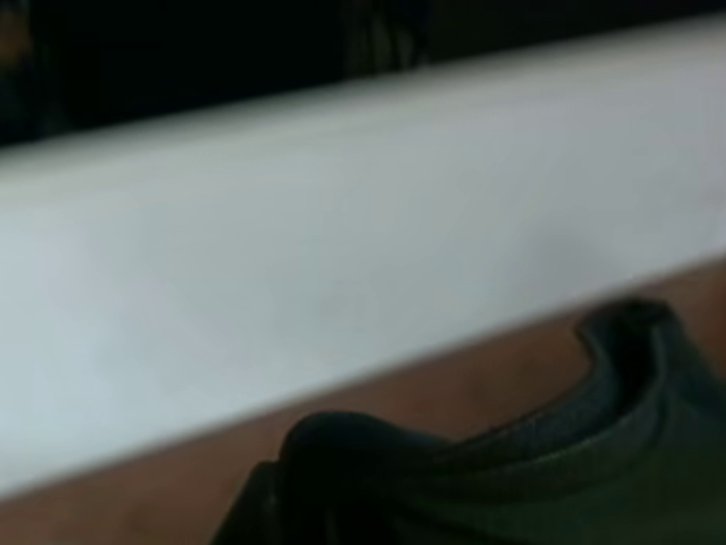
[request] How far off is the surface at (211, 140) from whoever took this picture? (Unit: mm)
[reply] ~657 mm
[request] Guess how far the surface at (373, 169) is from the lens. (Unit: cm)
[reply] ~76.3 cm
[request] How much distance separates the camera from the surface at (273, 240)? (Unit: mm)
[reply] ~747 mm
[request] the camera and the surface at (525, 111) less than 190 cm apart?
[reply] yes
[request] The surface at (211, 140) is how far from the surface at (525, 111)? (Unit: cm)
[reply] ~38.6 cm
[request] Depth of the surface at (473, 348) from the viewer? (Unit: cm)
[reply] ~97.8 cm
